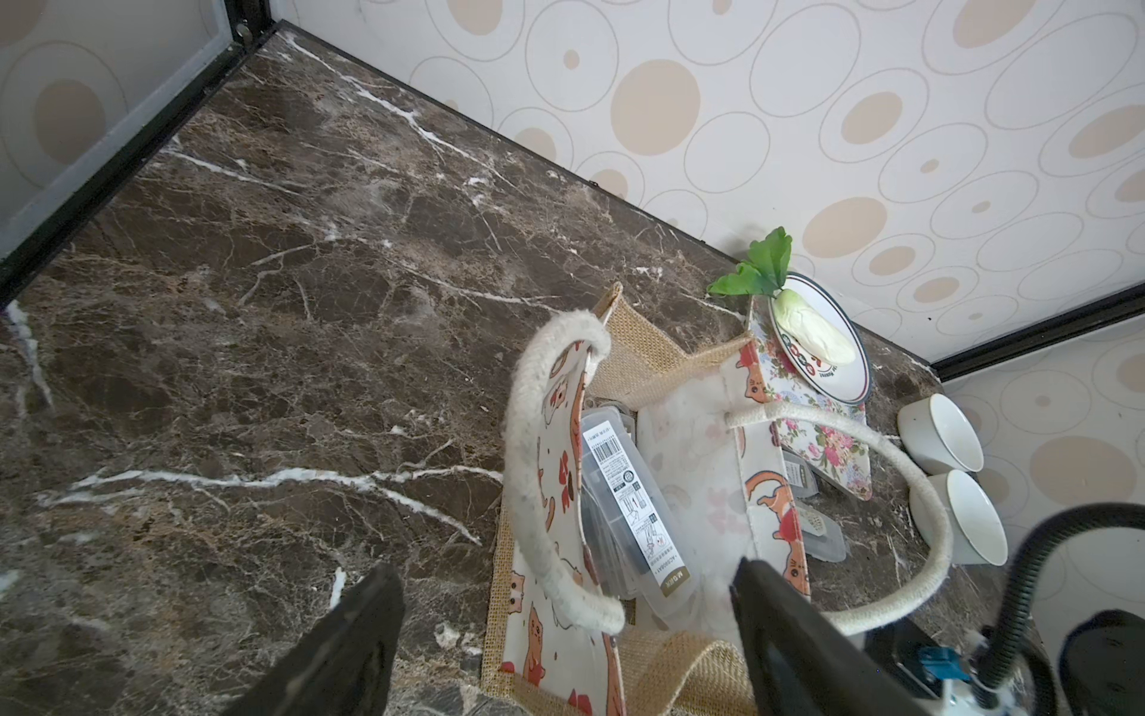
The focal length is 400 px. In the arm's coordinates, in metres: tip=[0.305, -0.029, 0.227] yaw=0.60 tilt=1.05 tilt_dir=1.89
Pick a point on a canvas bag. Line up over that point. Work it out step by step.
Canvas bag: at (554, 662)
Spot straight below the gripper: (524, 587)
Error right in the image ≈ 0.063 m
Error up in the image ≈ -0.030 m
Image right, in the arm's axes = (cos(yaw), sin(yaw)) = (cos(0.60), sin(0.60)) = (0.825, 0.565)
Image up, in the arm's axes = (-sin(yaw), cos(yaw)) = (-0.565, 0.825)
Move = error right * image right + error up * image up = 0.063 * (0.825, 0.565) + (-0.030) * (-0.565, 0.825) = (0.069, 0.011) m
Goal = tip + move = (0.305, -0.029) + (0.069, 0.011) = (0.374, -0.018) m
Distance to move = sqrt(0.069^2 + 0.011^2) = 0.070 m
Lined up before moving (within 0.02 m)? 0.070 >= 0.02, so no
